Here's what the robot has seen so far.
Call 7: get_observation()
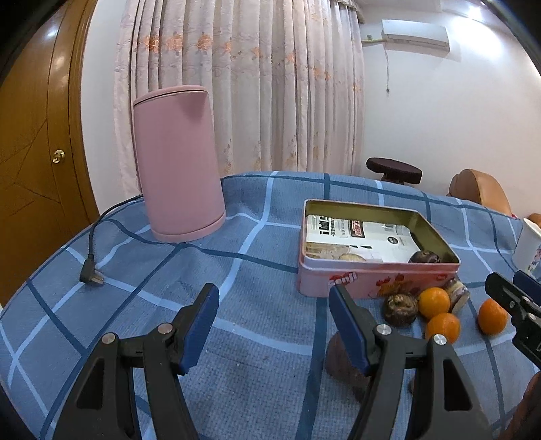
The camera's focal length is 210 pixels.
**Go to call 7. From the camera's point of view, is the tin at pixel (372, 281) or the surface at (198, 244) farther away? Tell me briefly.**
the surface at (198, 244)

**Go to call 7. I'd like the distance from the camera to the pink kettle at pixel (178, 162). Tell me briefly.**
It's roughly 24.9 centimeters from the lens.

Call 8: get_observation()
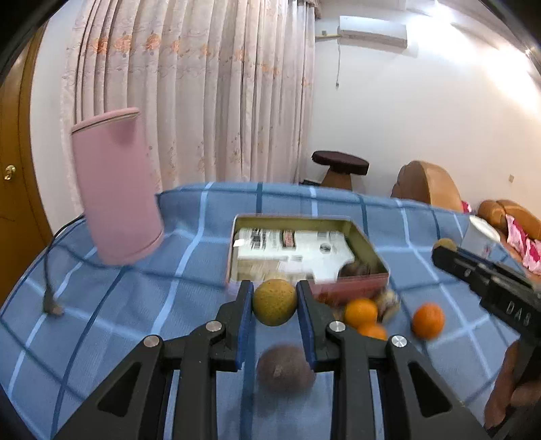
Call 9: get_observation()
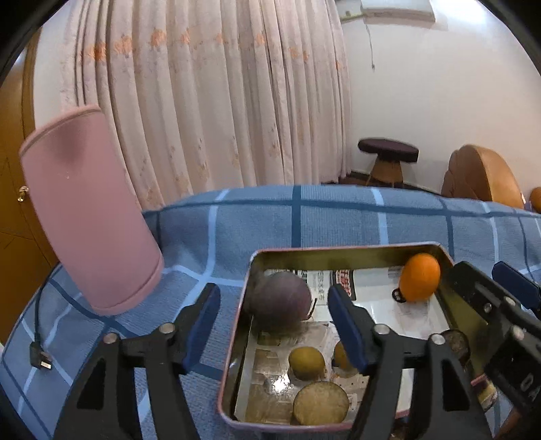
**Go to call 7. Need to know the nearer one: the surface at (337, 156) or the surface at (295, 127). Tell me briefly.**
The surface at (295, 127) is in front.

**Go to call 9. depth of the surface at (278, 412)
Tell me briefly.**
It's 10.7 centimeters away.

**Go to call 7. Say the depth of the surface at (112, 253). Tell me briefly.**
The surface at (112, 253) sits about 25.3 centimeters away.

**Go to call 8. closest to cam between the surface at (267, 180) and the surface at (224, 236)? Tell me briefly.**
That's the surface at (224, 236).

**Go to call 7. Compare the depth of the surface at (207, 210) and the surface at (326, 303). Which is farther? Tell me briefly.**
The surface at (207, 210), I'd say.

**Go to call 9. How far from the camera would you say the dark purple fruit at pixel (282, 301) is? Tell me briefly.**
It's 14.3 centimeters away.

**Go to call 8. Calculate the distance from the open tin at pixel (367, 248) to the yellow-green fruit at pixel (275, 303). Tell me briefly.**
Estimated: 23.1 centimeters.

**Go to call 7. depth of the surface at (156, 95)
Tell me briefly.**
The camera is 19.1 centimeters from the surface at (156, 95).

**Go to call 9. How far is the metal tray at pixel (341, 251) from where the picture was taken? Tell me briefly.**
Roughly 18.8 centimeters from the viewpoint.

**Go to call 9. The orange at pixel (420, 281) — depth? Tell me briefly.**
It's about 15.3 centimeters away.

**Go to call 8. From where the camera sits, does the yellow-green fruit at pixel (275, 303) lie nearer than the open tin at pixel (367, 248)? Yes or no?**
Yes

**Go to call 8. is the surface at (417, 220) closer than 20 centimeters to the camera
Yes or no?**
No

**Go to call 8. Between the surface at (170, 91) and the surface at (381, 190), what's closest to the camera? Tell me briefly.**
It looks like the surface at (170, 91) is nearer.

